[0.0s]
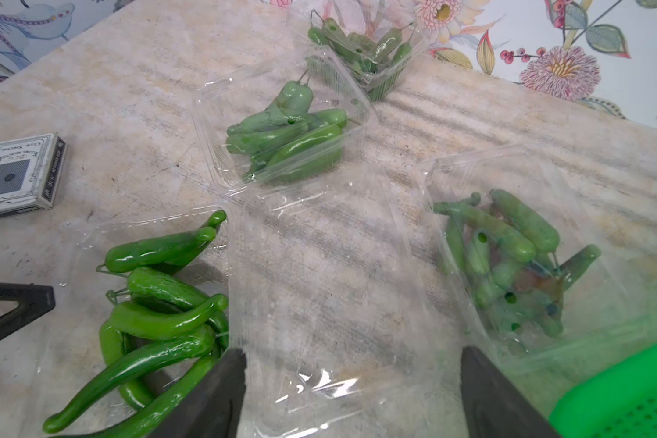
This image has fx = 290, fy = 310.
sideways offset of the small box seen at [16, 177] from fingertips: Left: 351 millimetres
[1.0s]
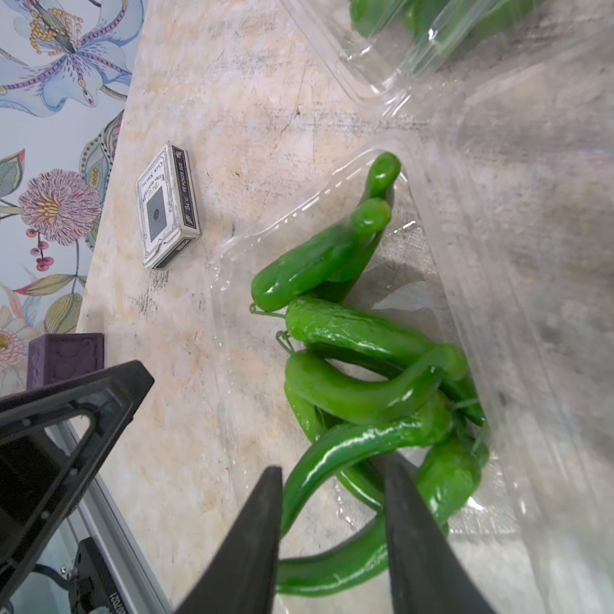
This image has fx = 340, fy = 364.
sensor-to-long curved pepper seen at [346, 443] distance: 132 millimetres
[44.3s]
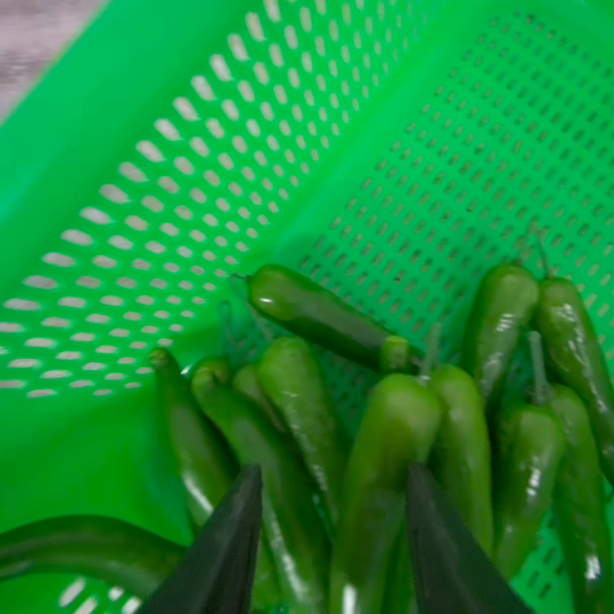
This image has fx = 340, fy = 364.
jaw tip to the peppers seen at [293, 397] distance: 31 millimetres
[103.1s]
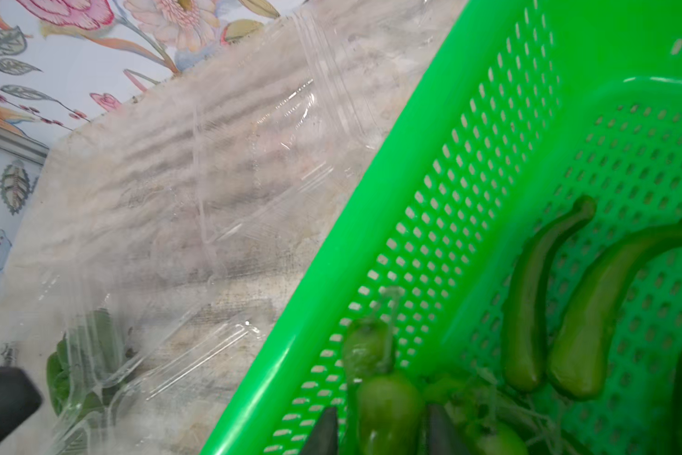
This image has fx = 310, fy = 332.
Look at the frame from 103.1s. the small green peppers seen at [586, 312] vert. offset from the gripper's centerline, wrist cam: Up: 9 millimetres
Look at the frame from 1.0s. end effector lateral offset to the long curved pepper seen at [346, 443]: Right: 5 millimetres
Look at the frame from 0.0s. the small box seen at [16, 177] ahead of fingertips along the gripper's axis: 218 millimetres
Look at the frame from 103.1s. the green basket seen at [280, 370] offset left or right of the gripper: Left: 41 millimetres
